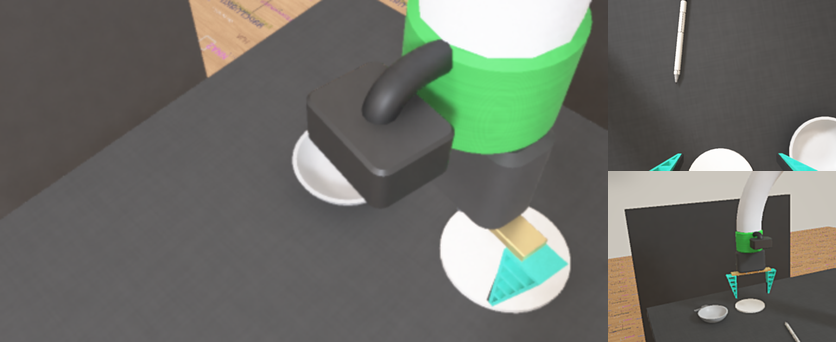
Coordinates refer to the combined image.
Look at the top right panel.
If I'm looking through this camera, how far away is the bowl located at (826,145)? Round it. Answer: 0.21 m
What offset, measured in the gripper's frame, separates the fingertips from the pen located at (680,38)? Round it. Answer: 0.06 m left, 0.13 m up and 0.06 m forward
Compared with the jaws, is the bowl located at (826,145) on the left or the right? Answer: right
